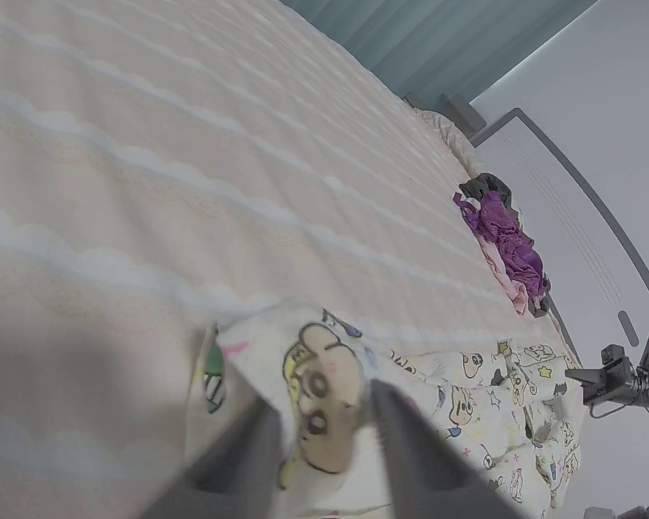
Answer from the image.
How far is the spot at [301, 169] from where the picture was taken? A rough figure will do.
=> 26 cm
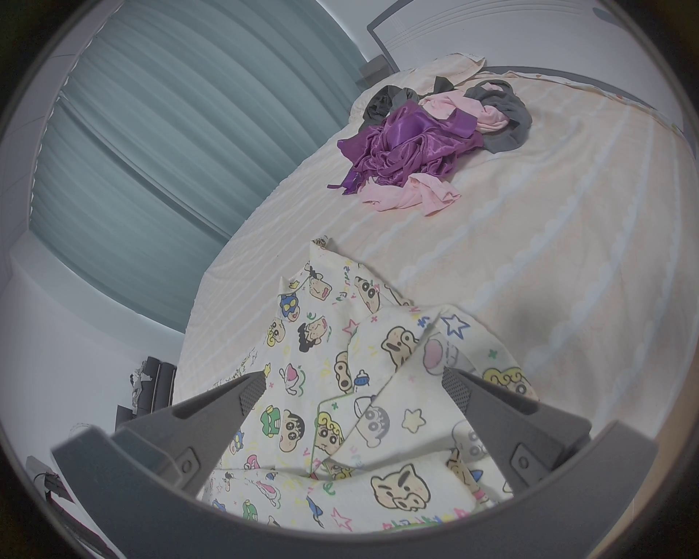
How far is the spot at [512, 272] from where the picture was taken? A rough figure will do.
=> 15 cm
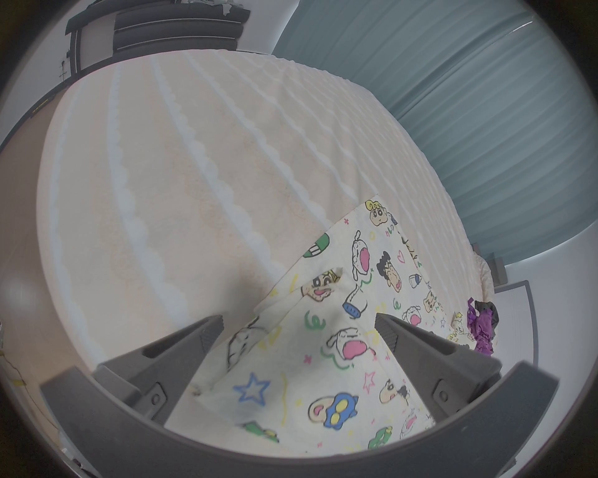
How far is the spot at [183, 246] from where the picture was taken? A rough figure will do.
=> 10 cm
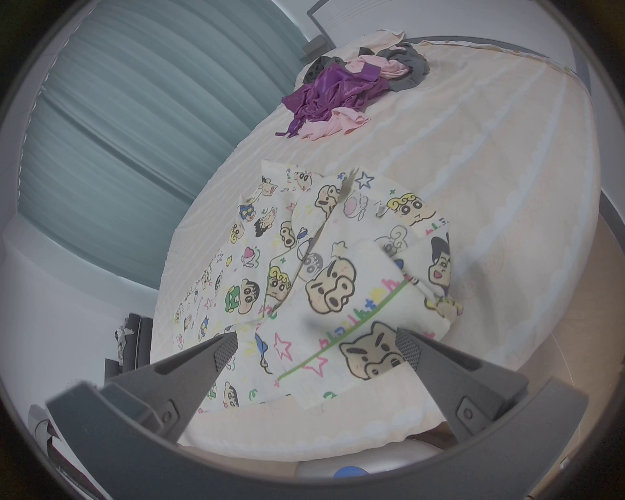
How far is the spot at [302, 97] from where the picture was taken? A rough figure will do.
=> 36 cm
